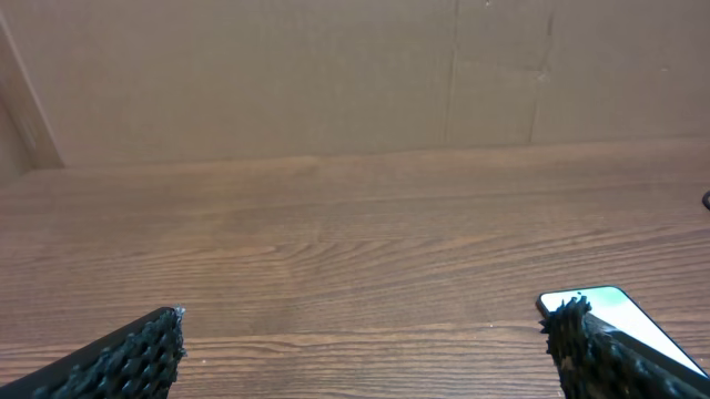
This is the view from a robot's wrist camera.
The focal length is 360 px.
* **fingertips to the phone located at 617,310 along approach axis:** 15.1 cm
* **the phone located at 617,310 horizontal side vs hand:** right
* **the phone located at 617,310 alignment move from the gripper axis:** 21.3 cm right; 13.6 cm down
